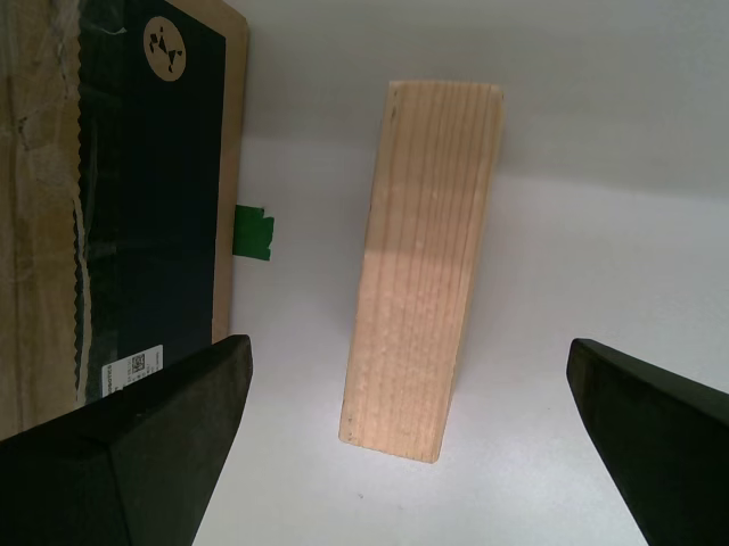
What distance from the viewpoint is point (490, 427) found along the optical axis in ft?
0.676

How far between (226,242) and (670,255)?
19.5cm

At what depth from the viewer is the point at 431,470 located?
217 mm

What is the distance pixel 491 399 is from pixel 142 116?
0.181 meters

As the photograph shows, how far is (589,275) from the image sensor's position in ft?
0.612

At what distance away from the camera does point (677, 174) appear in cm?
17.3

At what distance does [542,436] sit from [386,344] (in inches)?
4.02

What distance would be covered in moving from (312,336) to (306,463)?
70 millimetres

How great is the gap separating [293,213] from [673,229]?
164 mm

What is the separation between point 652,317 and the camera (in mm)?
182

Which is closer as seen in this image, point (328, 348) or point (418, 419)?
point (418, 419)

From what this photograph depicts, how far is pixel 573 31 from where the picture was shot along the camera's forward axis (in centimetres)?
17.6

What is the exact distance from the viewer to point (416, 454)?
15.0cm

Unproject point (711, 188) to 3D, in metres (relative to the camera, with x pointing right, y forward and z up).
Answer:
(0.132, 0.171, 0.035)

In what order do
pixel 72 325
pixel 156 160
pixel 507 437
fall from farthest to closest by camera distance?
1. pixel 507 437
2. pixel 156 160
3. pixel 72 325

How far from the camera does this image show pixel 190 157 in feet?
0.589

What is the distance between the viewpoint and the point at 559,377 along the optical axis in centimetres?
19.5

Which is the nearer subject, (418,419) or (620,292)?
(418,419)

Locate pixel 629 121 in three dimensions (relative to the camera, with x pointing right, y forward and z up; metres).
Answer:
(0.103, 0.175, 0.062)

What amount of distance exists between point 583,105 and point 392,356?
0.128 meters

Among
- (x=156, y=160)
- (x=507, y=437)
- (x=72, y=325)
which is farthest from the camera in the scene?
(x=507, y=437)

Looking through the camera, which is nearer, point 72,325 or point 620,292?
point 72,325

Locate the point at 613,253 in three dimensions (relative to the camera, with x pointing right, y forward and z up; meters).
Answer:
(0.101, 0.183, 0.010)
